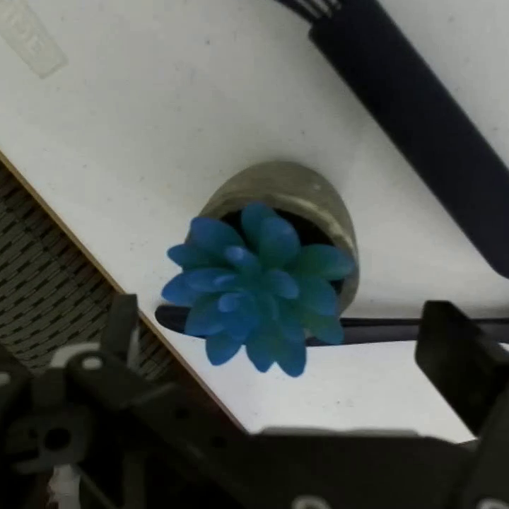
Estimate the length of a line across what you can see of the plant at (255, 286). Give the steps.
Real size: about 5.4 cm
Edge pixels: (176, 275), (338, 299)
Size in pixels = sqrt((338 - 176)^2 + (299 - 275)^2) = 164 px
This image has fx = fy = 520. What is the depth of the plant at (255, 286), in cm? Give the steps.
Distance from the camera = focal length * real size / size in pixels = 520 * 5.4 / 164 = 17.1 cm
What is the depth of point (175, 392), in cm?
9.7
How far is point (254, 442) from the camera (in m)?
0.085
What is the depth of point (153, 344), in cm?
40.4
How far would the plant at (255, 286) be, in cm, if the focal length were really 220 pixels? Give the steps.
Distance from the camera = focal length * real size / size in pixels = 220 * 5.4 / 164 = 7.2 cm
